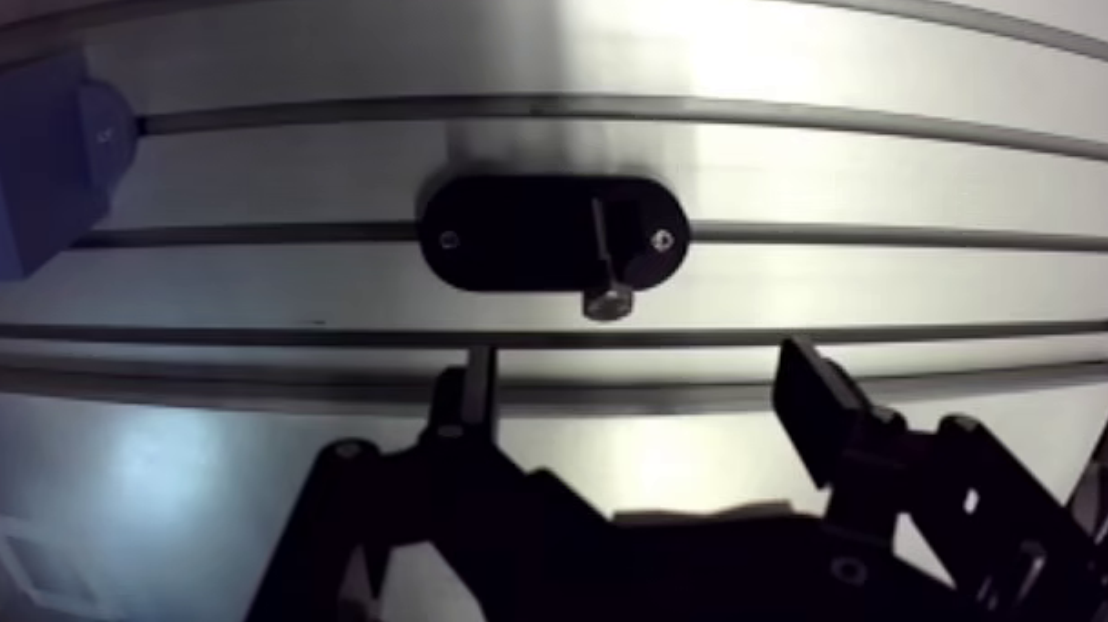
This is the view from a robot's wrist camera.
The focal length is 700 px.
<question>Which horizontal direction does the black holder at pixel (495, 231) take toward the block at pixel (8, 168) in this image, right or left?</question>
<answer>left</answer>
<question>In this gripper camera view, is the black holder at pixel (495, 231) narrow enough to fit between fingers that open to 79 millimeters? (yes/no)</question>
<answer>yes</answer>
